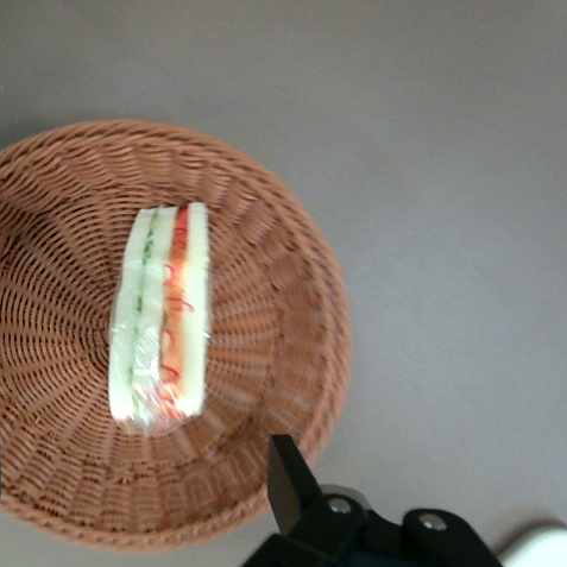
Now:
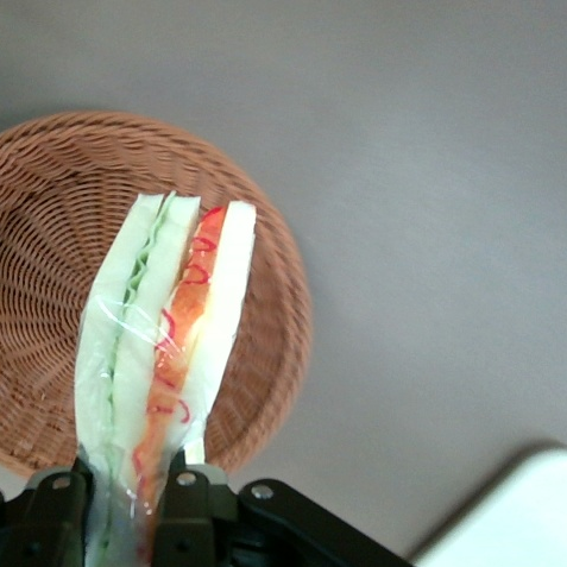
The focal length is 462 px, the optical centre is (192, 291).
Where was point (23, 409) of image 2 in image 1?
[13, 432]
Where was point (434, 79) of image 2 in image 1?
[485, 148]
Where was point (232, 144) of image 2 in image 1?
[282, 180]
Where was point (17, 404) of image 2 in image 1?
[7, 425]
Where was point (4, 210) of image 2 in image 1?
[32, 212]
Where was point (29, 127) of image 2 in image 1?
[85, 128]
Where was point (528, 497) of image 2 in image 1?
out of view
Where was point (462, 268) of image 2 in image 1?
[490, 334]
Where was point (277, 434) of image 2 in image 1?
hidden
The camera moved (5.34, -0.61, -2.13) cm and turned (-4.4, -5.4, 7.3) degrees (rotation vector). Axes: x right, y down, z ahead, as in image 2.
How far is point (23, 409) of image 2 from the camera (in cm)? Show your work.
In image 1: (13, 432)
Lens distortion: small
With the camera's turn undone = (13, 432) rotated by (4.4, 5.4, -7.3) degrees = (81, 408)
Shift in x = 81 − 23 = 58 px
Pixels from centre = 81 − 192 = -111 px
Depth = (focal length × move right − pixels from centre × move ahead) ÷ shift = (462 × 5.34 − (-111) × (-2.13)) ÷ 58 = (2467.08 − 236.43) ÷ 58 = 2230.65 ÷ 58 = 38.5 cm
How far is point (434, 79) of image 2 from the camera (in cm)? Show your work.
In image 1: (485, 148)
Lens distortion: small
With the camera's turn undone = (485, 148) rotated by (4.4, 5.4, -7.3) degrees = (535, 54)
Shift in x = 535 − 434 = 101 px
Pixels from centre = 535 − 192 = 343 px
Depth = (focal length × move right − pixels from centre × move ahead) ÷ shift = (462 × 5.34 − 343 × (-2.13)) ÷ 101 = (2467.08 − (-730.59)) ÷ 101 = 3197.67 ÷ 101 = 31.7 cm
